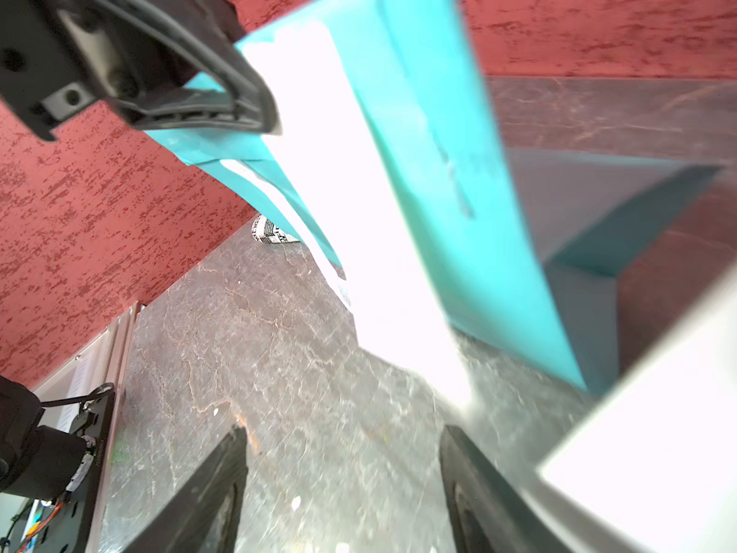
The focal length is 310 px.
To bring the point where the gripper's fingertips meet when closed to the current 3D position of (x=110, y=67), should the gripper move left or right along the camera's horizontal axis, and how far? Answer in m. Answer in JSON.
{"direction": "left", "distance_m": 0.085}

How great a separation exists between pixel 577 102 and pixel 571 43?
0.323 feet

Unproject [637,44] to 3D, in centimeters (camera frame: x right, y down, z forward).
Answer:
(28.6, -23.3, 36.0)

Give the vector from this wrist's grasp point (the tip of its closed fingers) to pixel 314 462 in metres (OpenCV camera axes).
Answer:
(-0.036, 0.091, 0.153)

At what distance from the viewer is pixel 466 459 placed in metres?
0.082

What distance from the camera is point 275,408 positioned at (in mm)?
295

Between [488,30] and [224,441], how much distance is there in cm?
60.1

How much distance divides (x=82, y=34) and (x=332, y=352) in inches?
10.45

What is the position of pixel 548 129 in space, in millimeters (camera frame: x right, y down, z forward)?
(198, -153, 366)

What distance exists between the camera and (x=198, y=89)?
4.32 inches

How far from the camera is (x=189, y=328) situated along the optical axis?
446 mm

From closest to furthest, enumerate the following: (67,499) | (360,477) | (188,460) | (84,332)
(360,477) → (188,460) → (67,499) → (84,332)

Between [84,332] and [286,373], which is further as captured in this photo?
[84,332]

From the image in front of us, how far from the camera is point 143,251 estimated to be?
557mm

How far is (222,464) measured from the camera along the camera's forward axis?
75 mm

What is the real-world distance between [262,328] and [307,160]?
0.313 m

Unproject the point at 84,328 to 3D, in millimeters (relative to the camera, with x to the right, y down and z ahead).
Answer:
(-567, 97, 566)

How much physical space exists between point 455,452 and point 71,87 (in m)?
0.180

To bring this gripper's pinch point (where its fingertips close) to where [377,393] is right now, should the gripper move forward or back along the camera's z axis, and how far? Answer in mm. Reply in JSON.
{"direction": "forward", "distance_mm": 166}

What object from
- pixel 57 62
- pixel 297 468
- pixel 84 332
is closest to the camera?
pixel 57 62

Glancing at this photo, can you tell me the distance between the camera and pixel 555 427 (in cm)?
20.2

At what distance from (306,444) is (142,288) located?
53.2 cm

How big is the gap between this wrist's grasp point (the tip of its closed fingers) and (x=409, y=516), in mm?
147

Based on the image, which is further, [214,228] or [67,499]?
[214,228]

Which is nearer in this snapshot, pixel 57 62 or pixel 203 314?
pixel 57 62

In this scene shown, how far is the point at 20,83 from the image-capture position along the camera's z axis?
94 mm

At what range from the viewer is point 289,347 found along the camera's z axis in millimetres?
335
